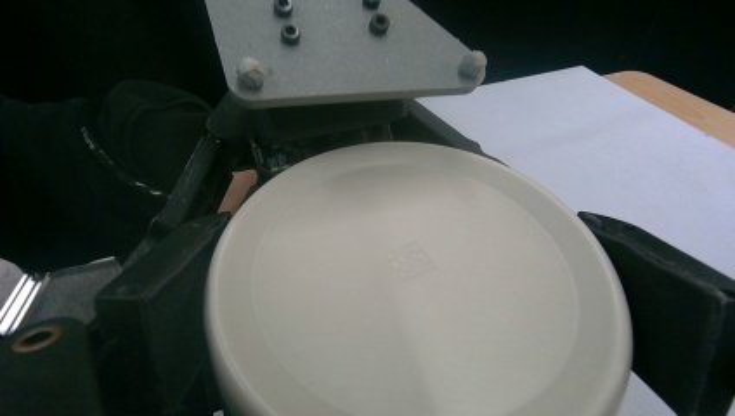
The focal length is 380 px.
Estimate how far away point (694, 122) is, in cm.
43.4
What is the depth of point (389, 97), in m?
0.092
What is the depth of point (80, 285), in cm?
129.0
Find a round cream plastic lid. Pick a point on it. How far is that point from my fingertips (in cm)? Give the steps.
Where the fingertips would meet: pixel (396, 229), depth ≈ 11.2 cm
Round cream plastic lid: pixel (415, 293), depth ≈ 7.0 cm
Forward = object depth − fingertip depth = 7.0 − 11.2 = -4.2 cm
Right of the fingertips ≈ 0.0 cm
Down from the fingertips ≈ 1.0 cm
Straight-line distance = √(forward² + right² + down²) = √((-4.2)² + 0.0² + 1.0²) = 4.3 cm
